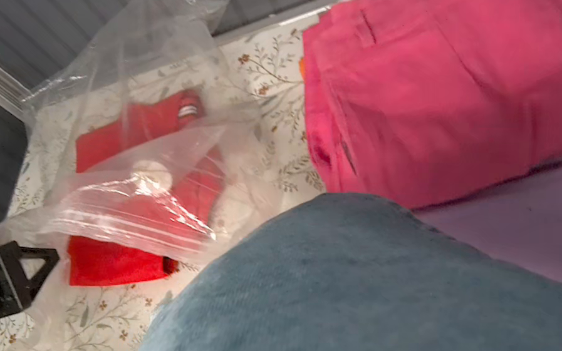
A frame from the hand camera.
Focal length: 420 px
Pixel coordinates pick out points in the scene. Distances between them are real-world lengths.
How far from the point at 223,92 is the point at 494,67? around 14.6 inches
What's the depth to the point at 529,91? around 16.3 inches
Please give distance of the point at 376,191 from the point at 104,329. around 16.1 inches
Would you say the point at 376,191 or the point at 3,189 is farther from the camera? the point at 3,189
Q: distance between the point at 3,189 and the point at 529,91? around 35.1 inches
